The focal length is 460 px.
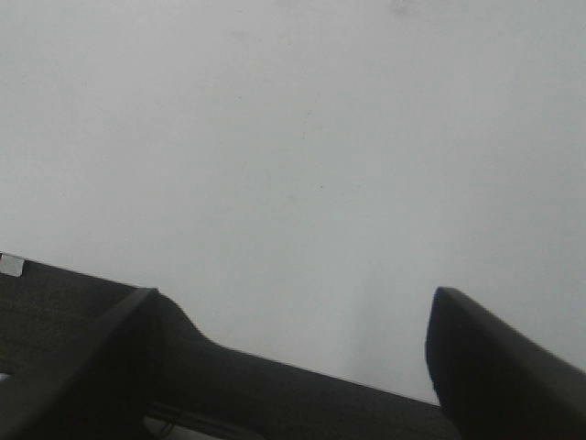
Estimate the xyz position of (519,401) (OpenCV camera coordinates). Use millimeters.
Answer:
(39, 34, 79)

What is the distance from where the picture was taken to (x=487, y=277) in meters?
0.320

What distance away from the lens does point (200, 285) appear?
0.335m

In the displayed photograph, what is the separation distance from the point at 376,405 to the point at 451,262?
4.32 inches

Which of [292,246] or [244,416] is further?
[292,246]

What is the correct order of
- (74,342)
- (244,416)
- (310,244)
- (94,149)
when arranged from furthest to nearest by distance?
1. (94,149)
2. (310,244)
3. (244,416)
4. (74,342)

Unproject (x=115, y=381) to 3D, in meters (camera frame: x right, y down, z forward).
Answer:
(-0.035, 0.036, 0.092)

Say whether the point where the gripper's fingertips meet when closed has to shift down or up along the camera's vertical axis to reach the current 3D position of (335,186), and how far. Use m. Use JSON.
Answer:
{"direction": "up", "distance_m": 0.043}

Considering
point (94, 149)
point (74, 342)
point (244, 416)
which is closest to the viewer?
point (74, 342)

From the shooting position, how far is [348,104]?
1.230ft

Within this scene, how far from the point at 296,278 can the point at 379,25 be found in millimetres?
230

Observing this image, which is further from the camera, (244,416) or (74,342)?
(244,416)

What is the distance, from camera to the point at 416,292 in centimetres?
32.1

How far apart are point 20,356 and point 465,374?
334mm

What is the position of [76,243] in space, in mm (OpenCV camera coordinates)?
(-165, 31, 353)

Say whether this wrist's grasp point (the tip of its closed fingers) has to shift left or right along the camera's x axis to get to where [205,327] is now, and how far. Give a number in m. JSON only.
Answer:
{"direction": "left", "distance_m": 0.062}

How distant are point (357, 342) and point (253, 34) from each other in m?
0.271

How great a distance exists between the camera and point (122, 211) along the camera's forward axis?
1.176 feet

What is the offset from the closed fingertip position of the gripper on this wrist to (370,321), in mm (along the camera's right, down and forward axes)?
(54, 51, 196)

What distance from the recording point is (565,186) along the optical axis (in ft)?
1.110

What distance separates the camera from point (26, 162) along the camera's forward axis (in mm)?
378

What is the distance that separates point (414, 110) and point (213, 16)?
0.197m

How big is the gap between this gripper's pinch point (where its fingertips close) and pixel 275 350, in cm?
20.8

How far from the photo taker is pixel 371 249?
13.13 inches

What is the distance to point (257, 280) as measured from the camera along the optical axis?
33.2 centimetres

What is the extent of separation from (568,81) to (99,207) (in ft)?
1.260

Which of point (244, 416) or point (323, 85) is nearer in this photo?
point (244, 416)
